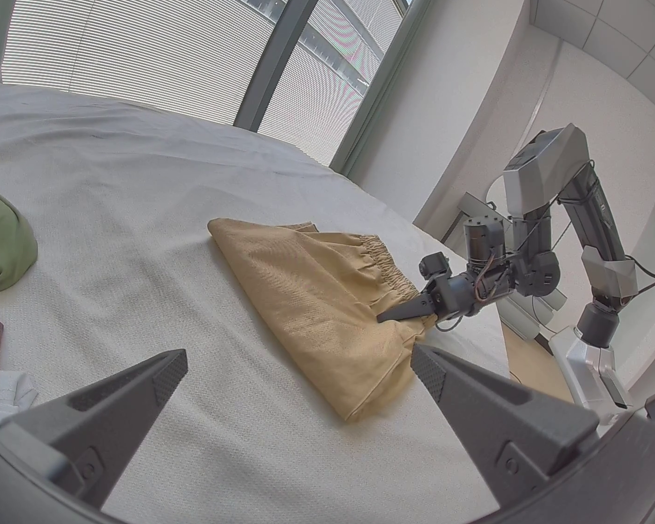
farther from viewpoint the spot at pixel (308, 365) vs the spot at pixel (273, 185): The spot at pixel (273, 185)
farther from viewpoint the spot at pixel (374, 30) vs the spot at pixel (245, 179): The spot at pixel (374, 30)
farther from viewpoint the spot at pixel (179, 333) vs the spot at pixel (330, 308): The spot at pixel (330, 308)
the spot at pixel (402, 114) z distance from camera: 181.6 centimeters
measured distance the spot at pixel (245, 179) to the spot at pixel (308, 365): 45.7 centimeters
